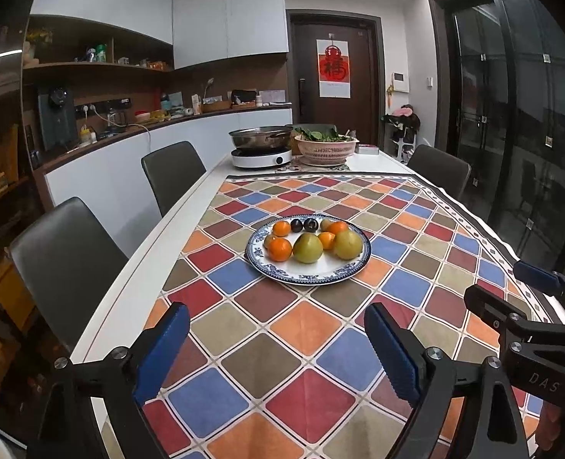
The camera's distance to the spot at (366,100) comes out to two hundred sixteen centimetres.
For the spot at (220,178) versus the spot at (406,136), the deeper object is the spot at (406,136).
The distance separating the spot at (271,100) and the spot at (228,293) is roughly two hundred thirteen centimetres.
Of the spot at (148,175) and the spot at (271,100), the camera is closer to the spot at (148,175).
